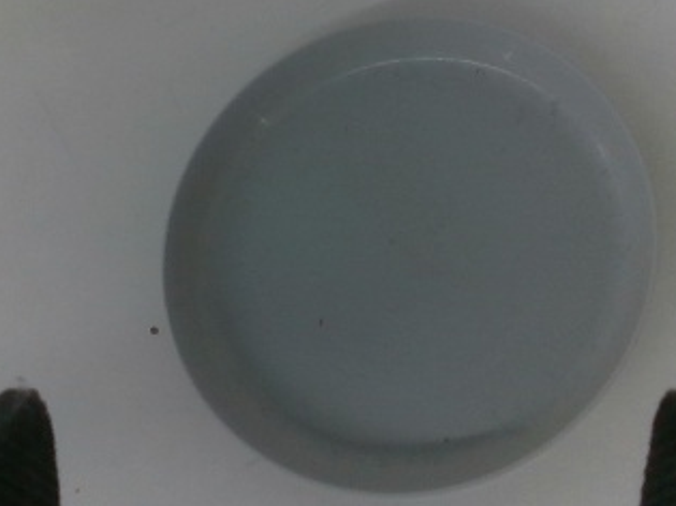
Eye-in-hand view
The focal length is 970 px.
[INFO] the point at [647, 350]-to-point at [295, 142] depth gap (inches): 2.1
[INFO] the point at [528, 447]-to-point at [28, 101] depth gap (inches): 3.9
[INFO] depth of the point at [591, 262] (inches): 14.3
